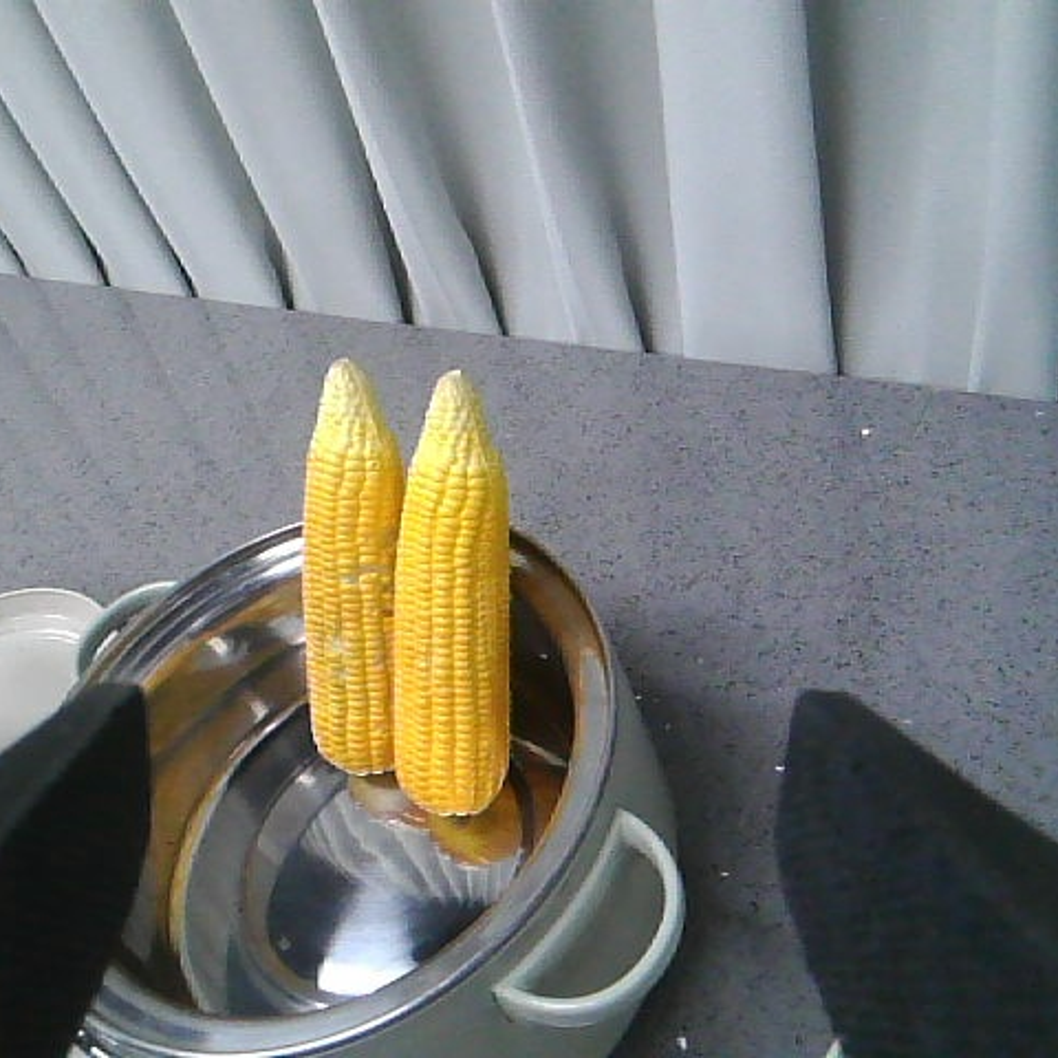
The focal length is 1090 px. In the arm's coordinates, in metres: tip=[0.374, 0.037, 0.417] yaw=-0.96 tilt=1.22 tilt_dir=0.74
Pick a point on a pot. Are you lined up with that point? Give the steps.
Pot: pixel (314, 915)
Going straight down, the gripper lands: below the picture
Offset right in the picture: about -0.170 m
Offset up in the picture: about 0.155 m
Picture right, in the arm's axes = (cos(yaw), sin(yaw)) = (cos(-0.96), sin(-0.96)) = (0.574, -0.819)
Picture up, in the arm's axes = (-sin(yaw), cos(yaw)) = (0.819, 0.574)
Move = offset right * picture right + offset up * picture up = -0.170 * (0.574, -0.819) + 0.155 * (0.819, 0.574) = (0.029, 0.228) m
Target = tip + move = (0.374, 0.037) + (0.029, 0.228) = (0.403, 0.265) m
Length of the move = sqrt(0.029^2 + 0.228^2) = 0.230 m
Lined up (within 0.02 m)? 0.230 >= 0.02, so no
